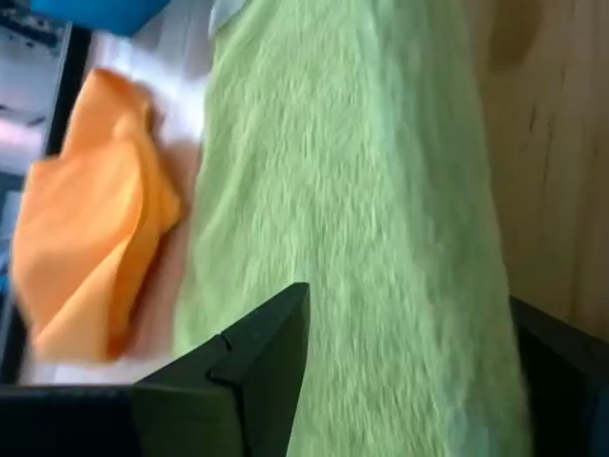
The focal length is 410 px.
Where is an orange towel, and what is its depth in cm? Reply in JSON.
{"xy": [89, 241], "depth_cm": 25.7}
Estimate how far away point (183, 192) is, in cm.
26.0
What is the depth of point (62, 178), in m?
0.292
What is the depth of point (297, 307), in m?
0.088
